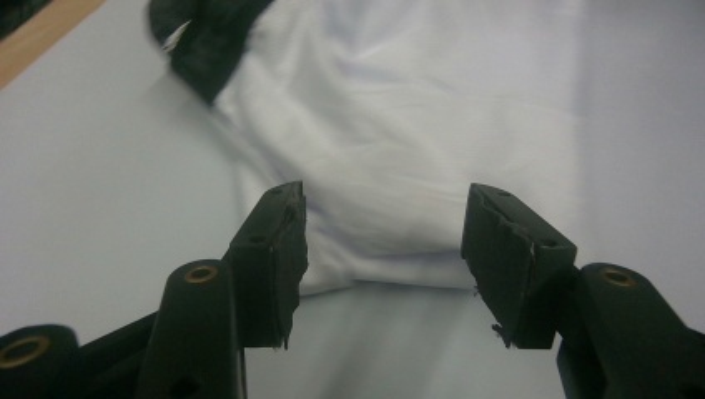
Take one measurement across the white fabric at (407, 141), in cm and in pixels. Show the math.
Actual size ≈ 19.5 cm
Edges: (241, 147), (575, 136)
Size in pixels = √((575 − 241)² + (147 − 136)²) = 334 px
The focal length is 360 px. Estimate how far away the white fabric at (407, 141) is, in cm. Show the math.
Distance = focal length × actual size / size in pixels = 360 × 19.5 / 334 = 21.0 cm
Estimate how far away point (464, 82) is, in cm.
22.7
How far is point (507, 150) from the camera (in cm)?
20.7
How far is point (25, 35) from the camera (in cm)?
34.5
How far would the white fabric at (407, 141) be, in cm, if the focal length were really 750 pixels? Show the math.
Distance = focal length × actual size / size in pixels = 750 × 19.5 / 334 = 43.8 cm
